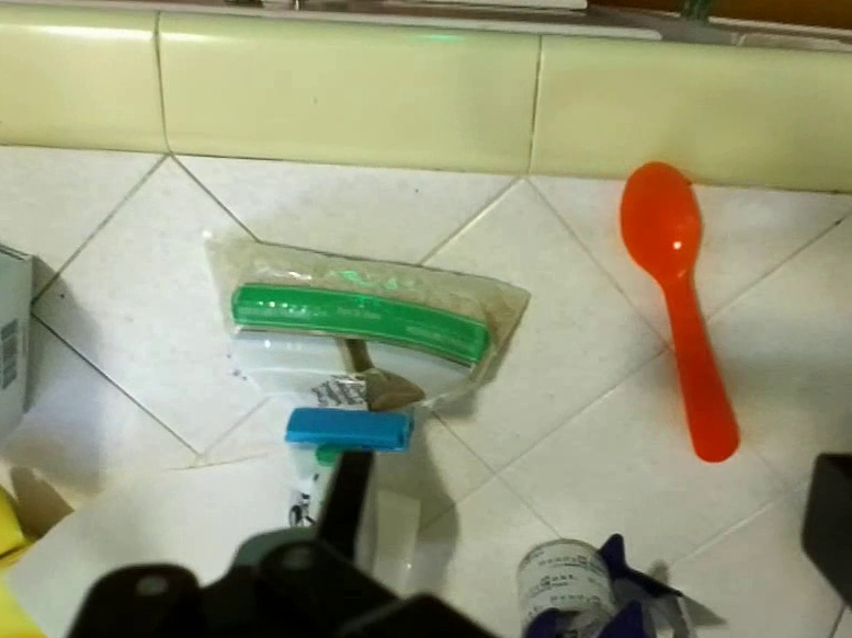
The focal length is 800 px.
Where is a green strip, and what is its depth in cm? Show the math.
Position in the image: (293, 308)
Edge pixels: (232, 298), (488, 342)
Size in pixels = √((488 − 232)² + (342 − 298)²) = 260 px
Actual size ≈ 11.2 cm
Depth = focal length × actual size / size in pixels = 800 × 11.2 / 260 = 34.5 cm
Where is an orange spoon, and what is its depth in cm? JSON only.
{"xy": [658, 198], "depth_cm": 34.0}
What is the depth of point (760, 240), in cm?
36.0
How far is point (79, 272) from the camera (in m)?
0.375
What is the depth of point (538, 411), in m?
0.402
